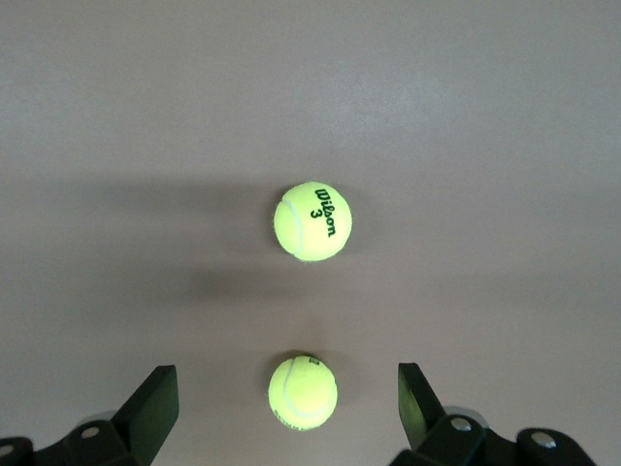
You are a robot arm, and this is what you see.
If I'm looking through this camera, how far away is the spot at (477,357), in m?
Approx. 0.400 m

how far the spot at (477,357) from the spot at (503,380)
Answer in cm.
Approx. 4.3 cm

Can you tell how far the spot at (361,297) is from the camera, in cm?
Approx. 38.0 cm

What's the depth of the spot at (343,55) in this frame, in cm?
Approx. 32.5 cm

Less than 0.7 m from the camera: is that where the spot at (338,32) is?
Yes

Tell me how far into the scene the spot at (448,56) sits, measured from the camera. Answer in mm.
Approx. 329 mm

